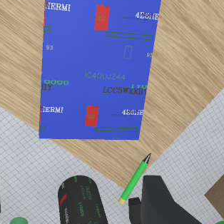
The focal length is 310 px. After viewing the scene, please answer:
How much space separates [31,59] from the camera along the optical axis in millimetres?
420

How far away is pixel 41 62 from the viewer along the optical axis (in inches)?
16.71

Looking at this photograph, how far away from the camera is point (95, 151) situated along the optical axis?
0.495 meters

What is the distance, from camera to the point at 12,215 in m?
0.505

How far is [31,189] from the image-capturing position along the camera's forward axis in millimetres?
495

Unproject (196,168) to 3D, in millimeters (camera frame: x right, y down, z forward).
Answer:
(147, 98, 551)

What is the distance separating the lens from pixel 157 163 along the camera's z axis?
0.530 meters

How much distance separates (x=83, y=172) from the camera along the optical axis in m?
0.504

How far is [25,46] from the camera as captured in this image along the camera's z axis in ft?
1.353

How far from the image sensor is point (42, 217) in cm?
51.9
